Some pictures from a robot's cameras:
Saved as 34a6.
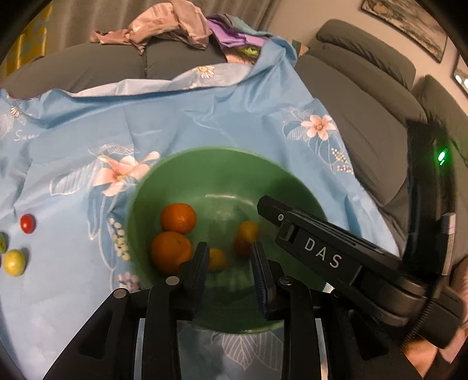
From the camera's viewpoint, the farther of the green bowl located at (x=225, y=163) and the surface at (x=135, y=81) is the surface at (x=135, y=81).
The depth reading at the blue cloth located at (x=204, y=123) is 0.384 m.
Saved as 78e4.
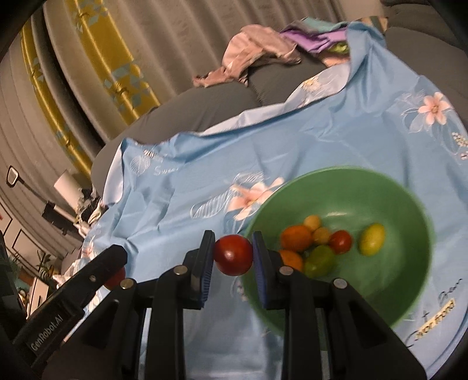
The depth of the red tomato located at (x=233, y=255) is 0.104 m.
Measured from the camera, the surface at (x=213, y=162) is 0.491 m away.
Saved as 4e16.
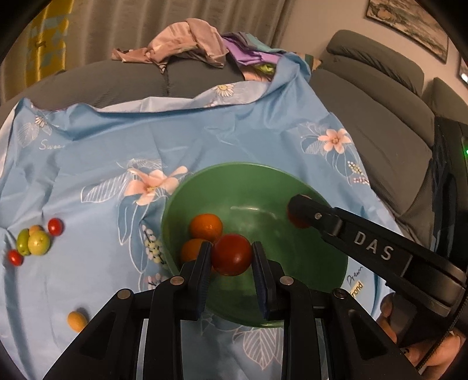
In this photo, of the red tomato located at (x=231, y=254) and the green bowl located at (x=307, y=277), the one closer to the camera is the red tomato.
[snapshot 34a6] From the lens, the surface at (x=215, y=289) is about 0.181 m away.
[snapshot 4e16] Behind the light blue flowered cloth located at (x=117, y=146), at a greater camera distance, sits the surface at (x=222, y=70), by 0.153 m.
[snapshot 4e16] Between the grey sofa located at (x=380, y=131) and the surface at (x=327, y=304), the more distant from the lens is the grey sofa located at (x=380, y=131).
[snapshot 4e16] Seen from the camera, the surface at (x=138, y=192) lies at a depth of 0.230 m.
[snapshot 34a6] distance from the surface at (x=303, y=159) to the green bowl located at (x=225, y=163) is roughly 0.296 m
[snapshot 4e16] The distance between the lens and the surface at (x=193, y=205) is 0.219 m.
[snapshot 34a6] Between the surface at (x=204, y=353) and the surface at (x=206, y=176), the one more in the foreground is the surface at (x=204, y=353).
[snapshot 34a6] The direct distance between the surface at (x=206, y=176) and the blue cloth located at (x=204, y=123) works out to 0.214 m.
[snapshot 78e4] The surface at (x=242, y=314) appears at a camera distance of 0.191 m.
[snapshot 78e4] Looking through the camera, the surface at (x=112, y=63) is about 0.624 m away.
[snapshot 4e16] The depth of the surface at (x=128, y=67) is 0.349 m.
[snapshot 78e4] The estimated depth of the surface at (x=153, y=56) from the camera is 0.684 m.
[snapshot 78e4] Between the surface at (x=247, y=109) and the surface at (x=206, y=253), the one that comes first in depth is the surface at (x=206, y=253).
